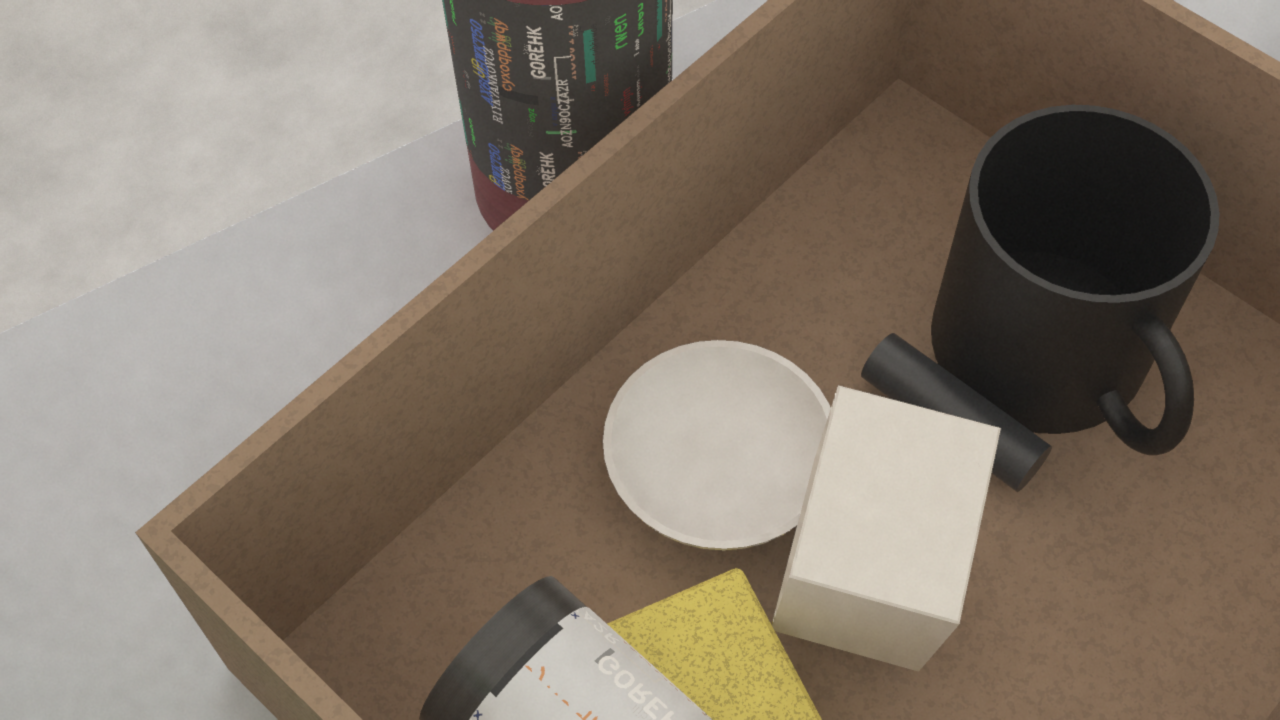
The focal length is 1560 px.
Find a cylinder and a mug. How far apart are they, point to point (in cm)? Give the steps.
Cylinder: pixel (954, 397), depth ~ 60.8 cm
Mug: pixel (1084, 235), depth ~ 64.8 cm
Offset in the image plane ~ 9.1 cm
Depth offset = 64.8 - 60.8 = 4.0 cm
Distance = sqrt(offset in the image plane**2 + depth offset**2) = sqrt(9.1**2 + 4.0**2) = 9.9 cm
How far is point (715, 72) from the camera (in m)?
0.575
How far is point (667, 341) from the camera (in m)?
0.649
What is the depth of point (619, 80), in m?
0.585
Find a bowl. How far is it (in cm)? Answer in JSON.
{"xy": [715, 443], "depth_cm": 62.0}
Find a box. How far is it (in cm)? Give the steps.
Location: (887, 529)
Edge pixels: (802, 509), (973, 553)
Apparent span = sqrt((973 - 802)**2 + (553 - 509)**2) = 177 px
True span ~ 5.6 cm
Distance from the camera = focal length * true span / apparent span = 1560 * 5.6 / 177 = 49.4 cm
